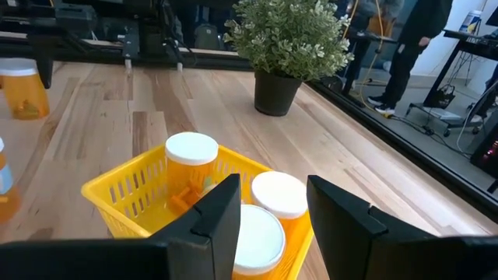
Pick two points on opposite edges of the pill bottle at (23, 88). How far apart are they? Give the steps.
Actual size: about 7.4 cm
Edges: (15, 59), (32, 118)
Apparent size = sqrt((32 - 15)^2 + (118 - 59)^2) = 61 px
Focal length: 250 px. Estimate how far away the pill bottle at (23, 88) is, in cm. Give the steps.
Depth = focal length * actual size / apparent size = 250 * 7.4 / 61 = 30.3 cm
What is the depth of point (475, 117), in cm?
290.3
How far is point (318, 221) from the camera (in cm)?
9.0
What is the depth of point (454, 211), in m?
0.316
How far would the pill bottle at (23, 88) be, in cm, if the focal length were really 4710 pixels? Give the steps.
Depth = focal length * actual size / apparent size = 4710 * 7.4 / 61 = 571.4 cm
